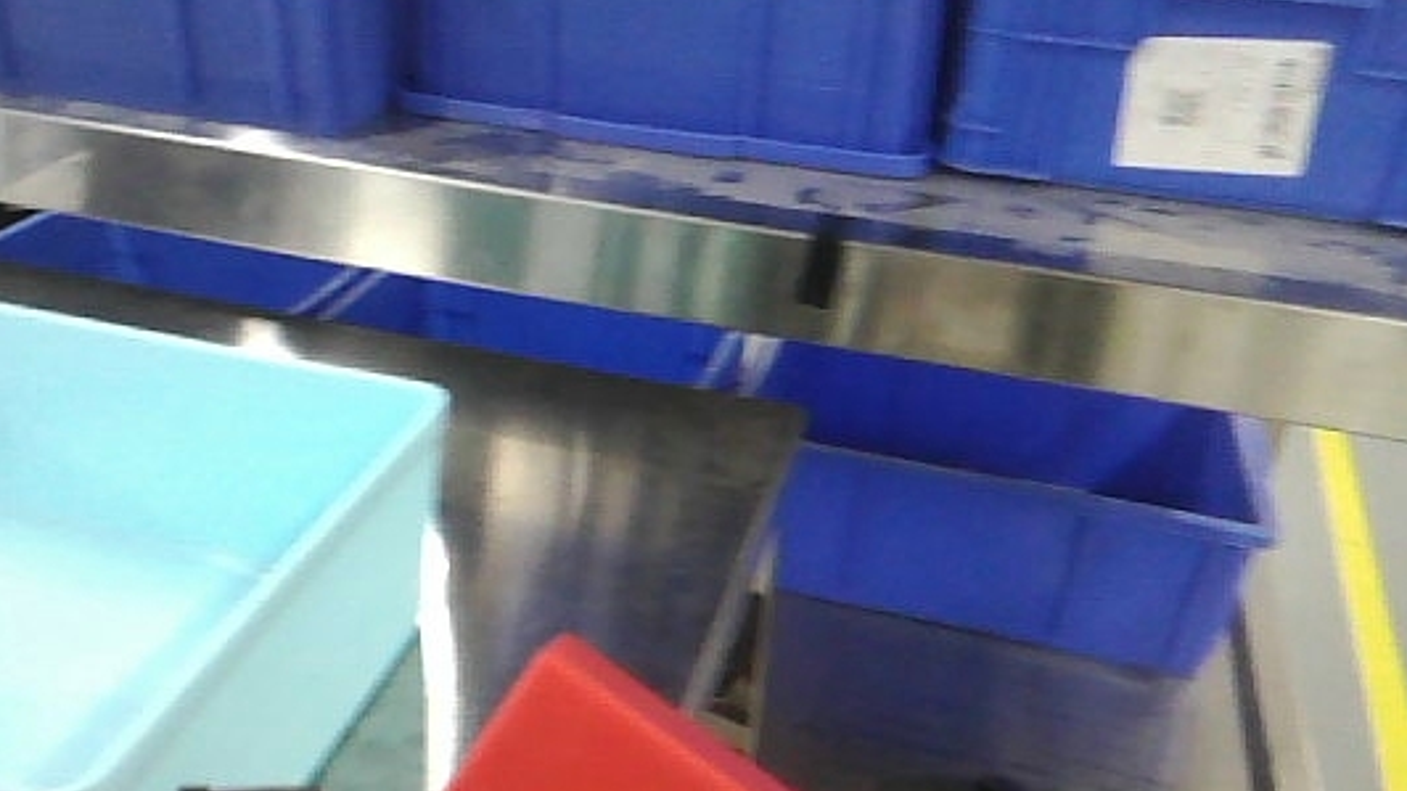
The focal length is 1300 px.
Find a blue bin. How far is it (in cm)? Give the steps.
Location: (712, 41)
Edges: (415, 1), (939, 51)
Apparent span = √((939 − 415)² + (51 − 1)²) = 526 px
Physical span ≈ 32.6 cm
Depth = focal length × physical span ÷ apparent span = 1300 × 32.6 ÷ 526 = 80.6 cm
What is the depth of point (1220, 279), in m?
0.623
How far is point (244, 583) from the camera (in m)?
0.554
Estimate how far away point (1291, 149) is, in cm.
73.8
